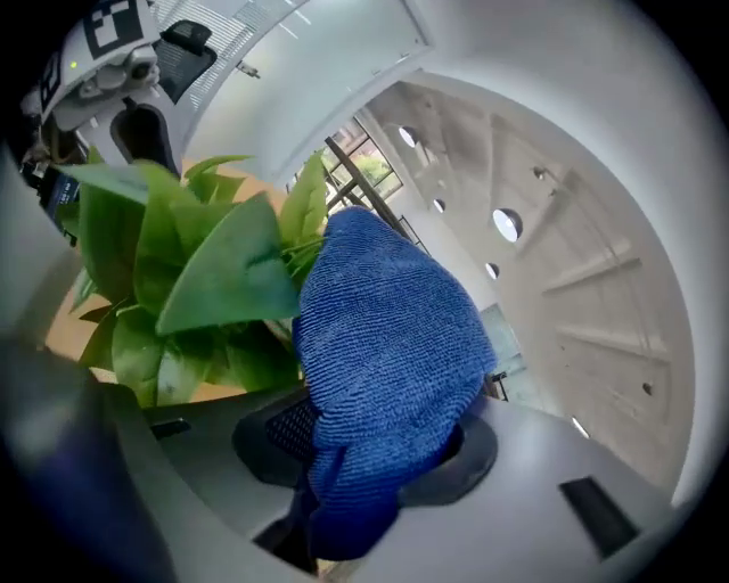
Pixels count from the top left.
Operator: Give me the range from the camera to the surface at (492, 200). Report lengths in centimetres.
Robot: 331.6 centimetres.
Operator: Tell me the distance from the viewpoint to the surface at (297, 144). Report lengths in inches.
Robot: 50.9 inches.
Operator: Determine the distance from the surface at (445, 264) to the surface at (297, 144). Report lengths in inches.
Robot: 189.8 inches.
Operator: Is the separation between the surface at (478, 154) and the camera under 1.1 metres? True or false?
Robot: False.
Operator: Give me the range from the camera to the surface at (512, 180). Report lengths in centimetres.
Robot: 240.0 centimetres.
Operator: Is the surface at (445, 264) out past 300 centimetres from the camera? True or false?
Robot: True.
